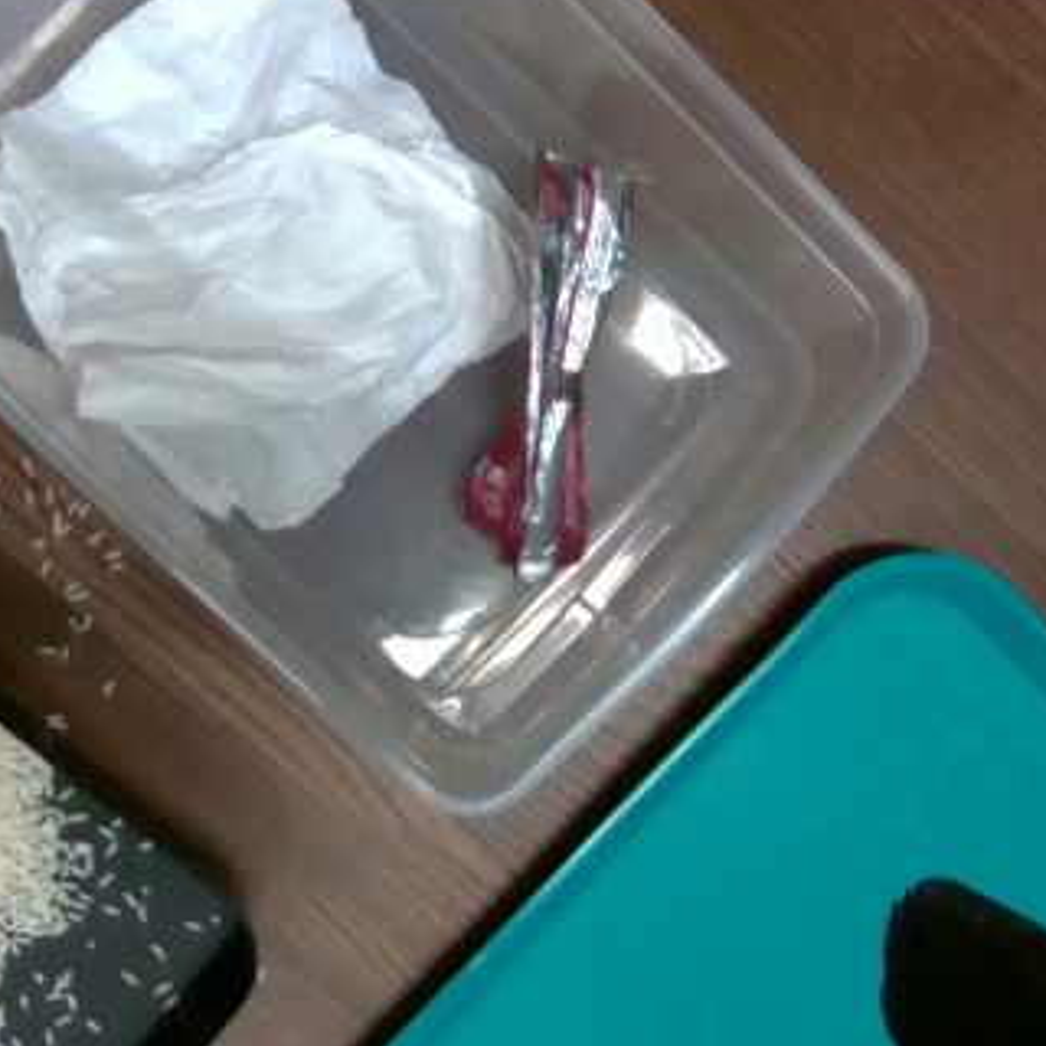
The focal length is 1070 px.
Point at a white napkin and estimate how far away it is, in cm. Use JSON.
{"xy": [269, 250], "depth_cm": 32.8}
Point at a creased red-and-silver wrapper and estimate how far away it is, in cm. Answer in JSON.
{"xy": [524, 498], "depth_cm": 33.3}
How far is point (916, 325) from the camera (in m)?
0.270
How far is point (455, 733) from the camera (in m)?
0.375
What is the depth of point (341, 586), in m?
0.368
